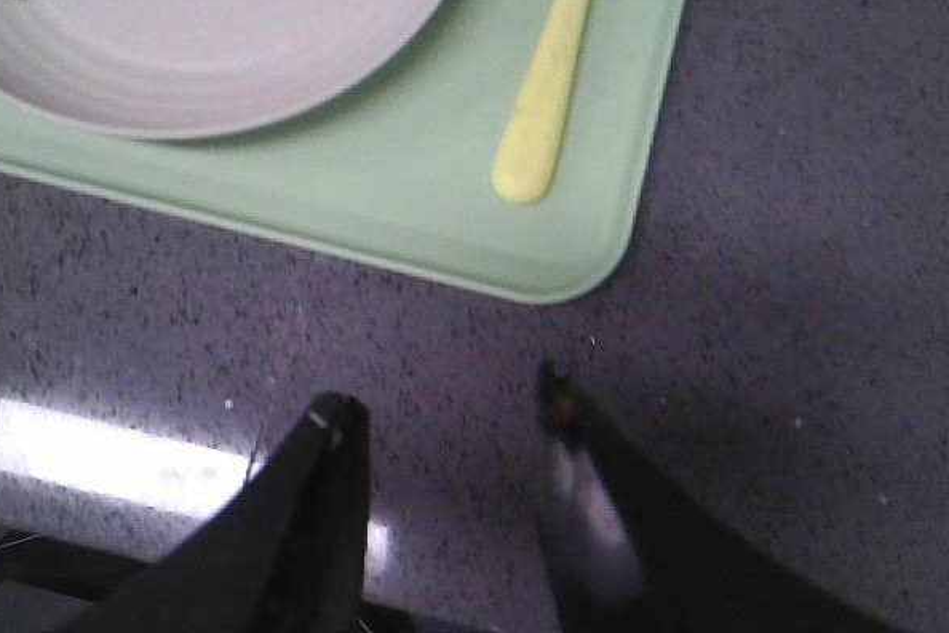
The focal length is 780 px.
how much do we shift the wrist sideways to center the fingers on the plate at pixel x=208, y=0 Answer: 3.7 inches left
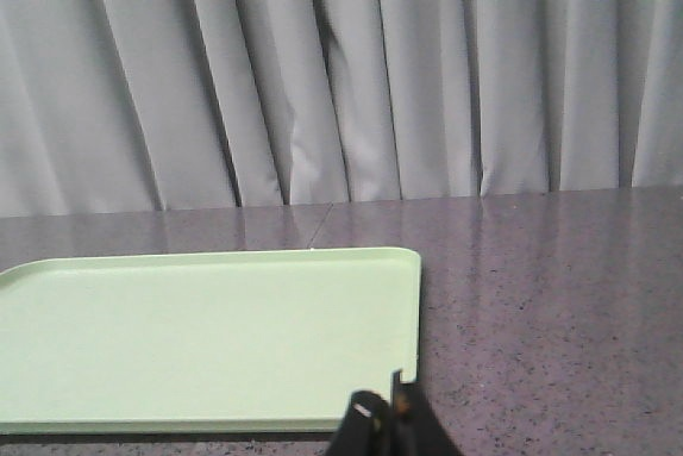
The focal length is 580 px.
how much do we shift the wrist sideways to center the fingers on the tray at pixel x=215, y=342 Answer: 4.4 inches left
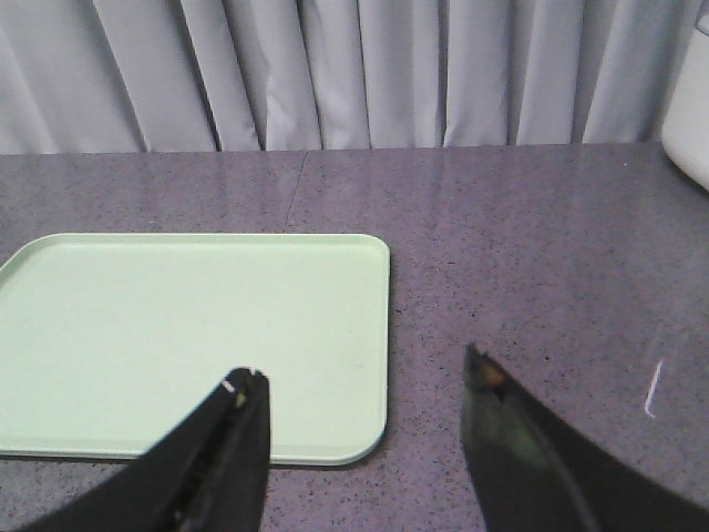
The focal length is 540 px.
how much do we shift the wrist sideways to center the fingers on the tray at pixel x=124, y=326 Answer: 7.8 inches left
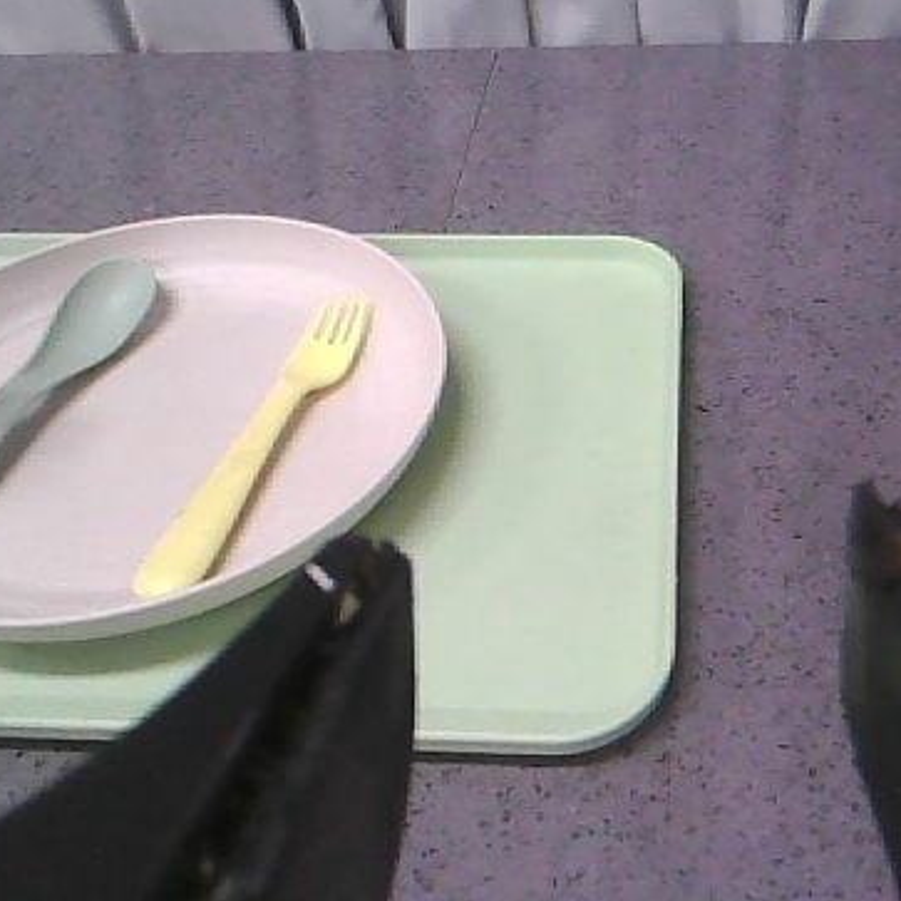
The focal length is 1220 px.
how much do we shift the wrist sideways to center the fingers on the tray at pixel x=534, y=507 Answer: 1.0 inches left
